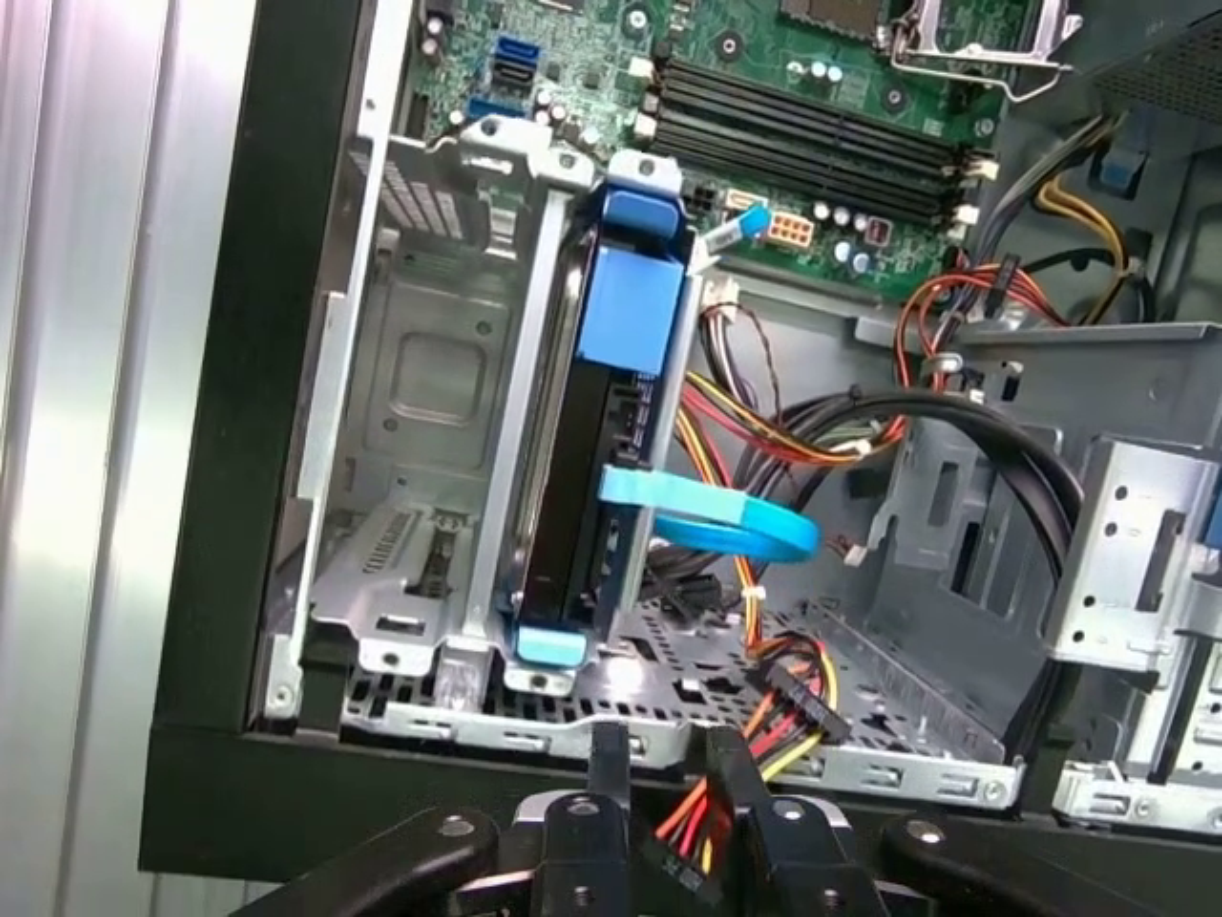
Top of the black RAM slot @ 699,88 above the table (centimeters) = 2.0
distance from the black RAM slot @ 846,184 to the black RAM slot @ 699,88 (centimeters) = 7.4
